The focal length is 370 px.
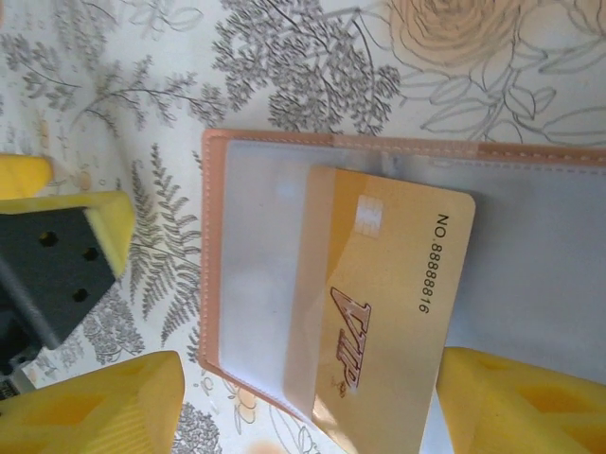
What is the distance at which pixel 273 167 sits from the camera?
136 mm

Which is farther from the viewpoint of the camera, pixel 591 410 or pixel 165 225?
pixel 165 225

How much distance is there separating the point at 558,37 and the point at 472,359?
0.078m

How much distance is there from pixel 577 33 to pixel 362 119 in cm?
5.6

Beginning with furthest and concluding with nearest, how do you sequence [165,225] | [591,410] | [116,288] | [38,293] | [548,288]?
1. [116,288]
2. [165,225]
3. [38,293]
4. [548,288]
5. [591,410]

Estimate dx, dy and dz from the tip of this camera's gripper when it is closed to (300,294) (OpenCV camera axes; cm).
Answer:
(-0.3, -1.1, 3.8)

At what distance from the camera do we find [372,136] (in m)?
0.115

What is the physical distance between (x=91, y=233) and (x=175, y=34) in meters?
0.092

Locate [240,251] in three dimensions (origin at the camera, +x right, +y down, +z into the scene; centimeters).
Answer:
(-2.7, 1.0, 15.1)

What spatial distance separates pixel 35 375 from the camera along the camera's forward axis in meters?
0.297

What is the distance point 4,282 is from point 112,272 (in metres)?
0.038

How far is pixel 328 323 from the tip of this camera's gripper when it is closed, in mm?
29

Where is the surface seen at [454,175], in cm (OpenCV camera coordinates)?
(4.2, -1.4, 10.3)

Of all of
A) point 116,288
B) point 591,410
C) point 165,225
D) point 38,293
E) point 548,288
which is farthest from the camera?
point 116,288

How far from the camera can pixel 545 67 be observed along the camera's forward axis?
8.8cm

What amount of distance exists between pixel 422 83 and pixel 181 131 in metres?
0.107

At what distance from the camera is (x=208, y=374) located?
17.3 cm

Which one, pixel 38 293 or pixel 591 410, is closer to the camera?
pixel 591 410

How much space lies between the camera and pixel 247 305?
0.497ft

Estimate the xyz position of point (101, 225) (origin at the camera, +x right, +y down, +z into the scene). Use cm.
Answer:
(-8.3, 0.0, 15.0)

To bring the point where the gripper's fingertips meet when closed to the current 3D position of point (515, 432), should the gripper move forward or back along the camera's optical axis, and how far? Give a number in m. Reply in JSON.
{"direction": "back", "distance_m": 0.032}

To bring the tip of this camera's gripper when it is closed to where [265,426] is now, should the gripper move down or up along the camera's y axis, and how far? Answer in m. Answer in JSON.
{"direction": "down", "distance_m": 0.049}

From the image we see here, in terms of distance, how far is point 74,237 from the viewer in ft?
0.467

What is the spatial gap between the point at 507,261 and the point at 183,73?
0.474 feet

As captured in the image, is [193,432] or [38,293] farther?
[193,432]

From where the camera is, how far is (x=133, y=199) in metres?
0.190

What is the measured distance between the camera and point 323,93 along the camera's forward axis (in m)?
0.123
